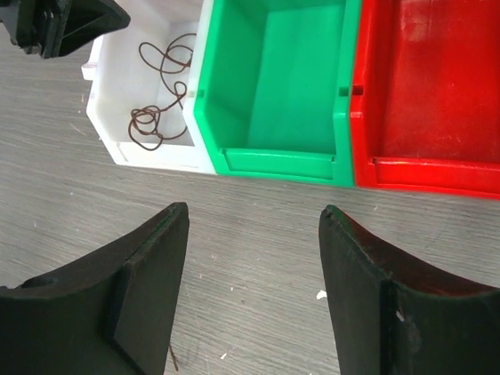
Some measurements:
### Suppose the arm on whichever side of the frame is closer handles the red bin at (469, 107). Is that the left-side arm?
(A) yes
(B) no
B

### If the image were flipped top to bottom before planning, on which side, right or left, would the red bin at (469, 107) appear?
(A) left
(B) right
B

